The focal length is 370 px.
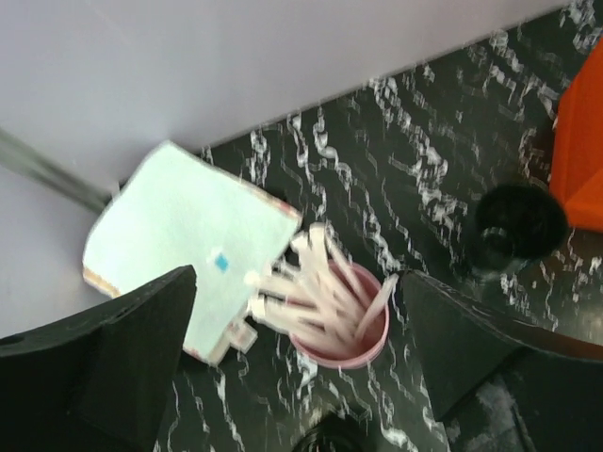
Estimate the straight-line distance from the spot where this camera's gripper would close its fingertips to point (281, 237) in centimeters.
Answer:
40.7

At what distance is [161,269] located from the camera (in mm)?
554

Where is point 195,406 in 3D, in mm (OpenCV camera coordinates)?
(-151, 250, 515)

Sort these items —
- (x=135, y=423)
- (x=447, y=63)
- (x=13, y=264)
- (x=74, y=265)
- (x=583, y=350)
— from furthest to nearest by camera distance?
(x=447, y=63)
(x=74, y=265)
(x=13, y=264)
(x=135, y=423)
(x=583, y=350)

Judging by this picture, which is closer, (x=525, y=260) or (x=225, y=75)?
(x=525, y=260)

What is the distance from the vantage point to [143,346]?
102mm

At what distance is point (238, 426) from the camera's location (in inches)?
19.49

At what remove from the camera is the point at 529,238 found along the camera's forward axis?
0.423 meters

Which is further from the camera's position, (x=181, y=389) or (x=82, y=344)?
(x=181, y=389)

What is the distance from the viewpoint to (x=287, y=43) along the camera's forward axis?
1.729 feet

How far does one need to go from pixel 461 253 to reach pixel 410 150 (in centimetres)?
18.5

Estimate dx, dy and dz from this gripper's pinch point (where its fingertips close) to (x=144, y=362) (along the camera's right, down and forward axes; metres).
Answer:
(-0.043, 0.018, -0.046)

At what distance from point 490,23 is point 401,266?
1.466 feet

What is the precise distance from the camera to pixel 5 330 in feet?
1.379

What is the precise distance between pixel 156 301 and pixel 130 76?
1.582 feet

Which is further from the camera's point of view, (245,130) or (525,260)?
(245,130)

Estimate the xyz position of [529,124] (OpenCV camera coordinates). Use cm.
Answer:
(35.3, -16.3, 56.6)

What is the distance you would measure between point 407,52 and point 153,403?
2.149 feet

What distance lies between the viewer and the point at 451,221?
21.15 inches

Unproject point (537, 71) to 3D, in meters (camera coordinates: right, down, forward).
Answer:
(0.385, -0.260, 0.595)

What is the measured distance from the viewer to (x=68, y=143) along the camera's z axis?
558 millimetres

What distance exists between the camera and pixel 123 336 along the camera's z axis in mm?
91

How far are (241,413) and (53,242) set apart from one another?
37.4 cm

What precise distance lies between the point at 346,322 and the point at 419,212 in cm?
22.0

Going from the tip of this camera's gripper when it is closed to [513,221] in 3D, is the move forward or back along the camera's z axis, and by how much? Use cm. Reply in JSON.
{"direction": "forward", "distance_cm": 28.9}

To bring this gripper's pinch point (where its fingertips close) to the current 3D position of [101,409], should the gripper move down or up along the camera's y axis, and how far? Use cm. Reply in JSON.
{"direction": "down", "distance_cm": 2.1}

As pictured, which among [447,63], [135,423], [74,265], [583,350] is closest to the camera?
[583,350]
